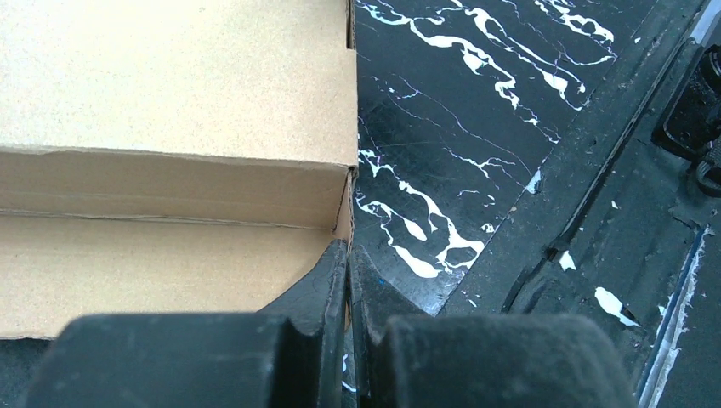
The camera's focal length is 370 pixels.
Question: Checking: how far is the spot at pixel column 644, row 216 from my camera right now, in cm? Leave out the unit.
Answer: 22.6

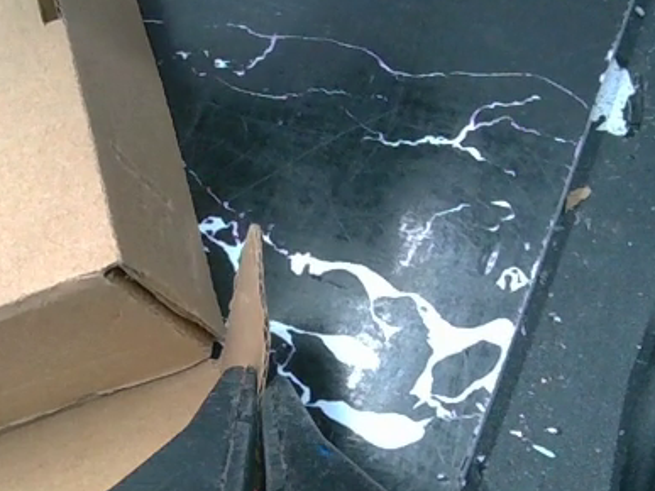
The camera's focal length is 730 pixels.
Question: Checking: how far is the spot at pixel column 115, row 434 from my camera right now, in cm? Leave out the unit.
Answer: 17.6

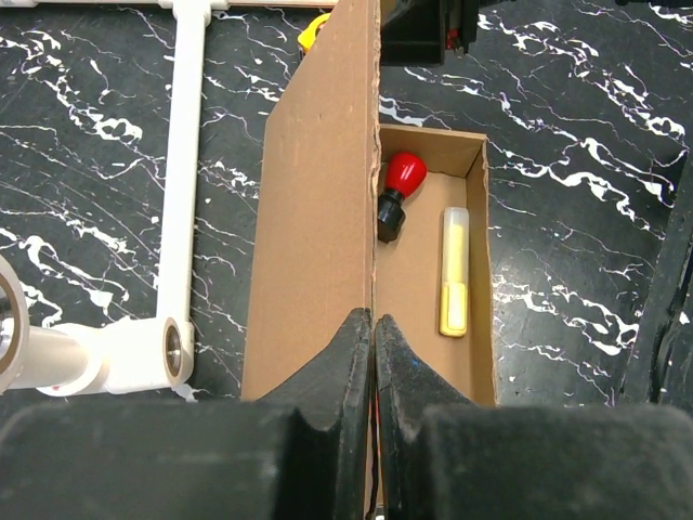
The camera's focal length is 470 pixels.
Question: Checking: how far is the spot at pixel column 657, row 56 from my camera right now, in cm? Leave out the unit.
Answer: 50.3

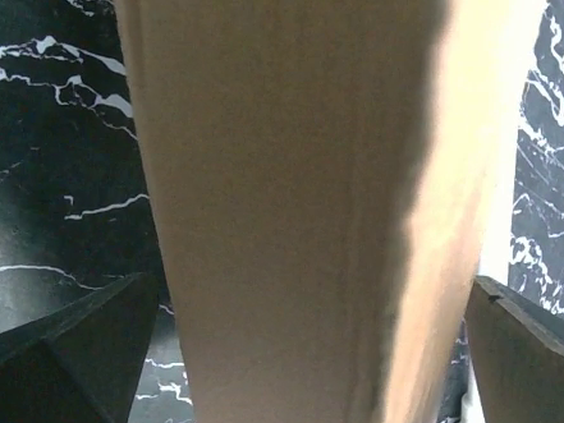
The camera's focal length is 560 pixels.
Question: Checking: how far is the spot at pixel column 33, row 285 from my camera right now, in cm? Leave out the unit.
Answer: 24.1

